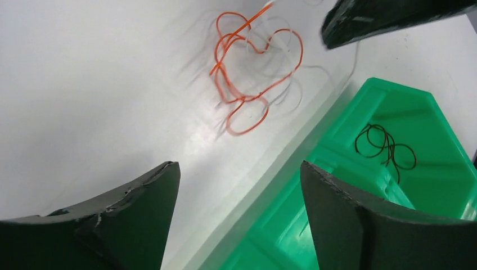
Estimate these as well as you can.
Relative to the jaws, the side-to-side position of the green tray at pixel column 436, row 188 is 25.5 centimeters right.
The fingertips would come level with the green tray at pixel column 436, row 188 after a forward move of 7.0 centimeters.
